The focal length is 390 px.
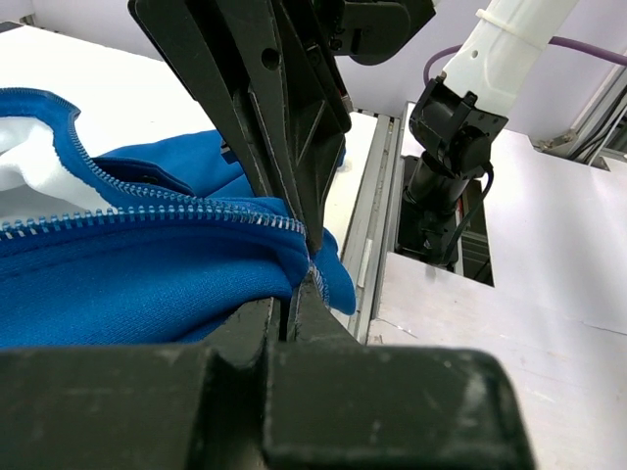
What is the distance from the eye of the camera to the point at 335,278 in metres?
0.180

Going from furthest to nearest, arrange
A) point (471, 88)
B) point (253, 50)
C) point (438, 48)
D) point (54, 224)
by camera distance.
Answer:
point (438, 48) → point (471, 88) → point (253, 50) → point (54, 224)

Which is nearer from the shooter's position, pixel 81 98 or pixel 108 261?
pixel 108 261

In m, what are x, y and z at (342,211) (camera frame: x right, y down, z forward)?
(0.043, -0.032, 0.460)

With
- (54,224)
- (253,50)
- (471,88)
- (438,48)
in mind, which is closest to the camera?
(54,224)

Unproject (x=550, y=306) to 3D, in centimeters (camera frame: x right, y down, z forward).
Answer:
(26.2, 7.3, 40.9)

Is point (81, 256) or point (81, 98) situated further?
point (81, 98)

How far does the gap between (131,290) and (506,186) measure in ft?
1.914

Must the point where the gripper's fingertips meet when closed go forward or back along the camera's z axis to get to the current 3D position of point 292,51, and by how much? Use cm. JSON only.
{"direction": "forward", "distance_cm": 2.4}

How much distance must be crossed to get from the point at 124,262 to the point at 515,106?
2.411 ft

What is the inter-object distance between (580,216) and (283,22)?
550 millimetres

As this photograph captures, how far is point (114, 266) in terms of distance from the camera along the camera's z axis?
0.321 ft

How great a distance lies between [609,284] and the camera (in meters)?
0.451

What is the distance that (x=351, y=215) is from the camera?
45.7cm

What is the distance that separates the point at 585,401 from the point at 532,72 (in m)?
0.522

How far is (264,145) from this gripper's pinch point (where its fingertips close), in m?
0.061

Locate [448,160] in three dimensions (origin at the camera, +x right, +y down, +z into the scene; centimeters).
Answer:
(14.8, -8.2, 40.0)

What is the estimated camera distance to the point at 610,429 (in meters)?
0.320

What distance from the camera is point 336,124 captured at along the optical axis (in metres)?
0.202

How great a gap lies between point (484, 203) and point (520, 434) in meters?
0.550

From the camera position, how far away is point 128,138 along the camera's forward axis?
49.5 cm

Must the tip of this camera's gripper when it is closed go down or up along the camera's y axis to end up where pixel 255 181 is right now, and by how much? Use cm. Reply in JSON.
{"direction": "up", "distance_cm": 4.1}

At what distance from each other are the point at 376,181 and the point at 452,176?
11.6cm

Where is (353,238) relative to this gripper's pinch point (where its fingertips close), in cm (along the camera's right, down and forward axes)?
(5.8, -1.7, 28.4)

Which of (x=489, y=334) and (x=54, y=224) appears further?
(x=489, y=334)

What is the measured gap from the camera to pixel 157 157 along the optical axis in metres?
0.414

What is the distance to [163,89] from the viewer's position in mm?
600
